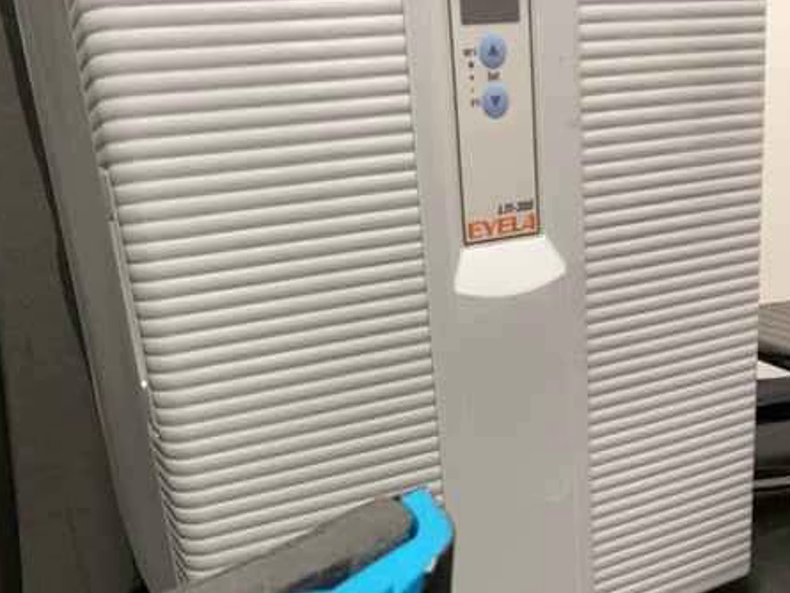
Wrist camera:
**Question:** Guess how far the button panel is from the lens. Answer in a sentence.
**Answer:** From where the picture was taken, the button panel is about 31.2 centimeters away.

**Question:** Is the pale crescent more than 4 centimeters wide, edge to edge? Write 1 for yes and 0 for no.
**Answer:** 0

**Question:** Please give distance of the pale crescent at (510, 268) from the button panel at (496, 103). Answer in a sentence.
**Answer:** In the real scene, the pale crescent and the button panel are separated by 6.4 centimeters, point to point.

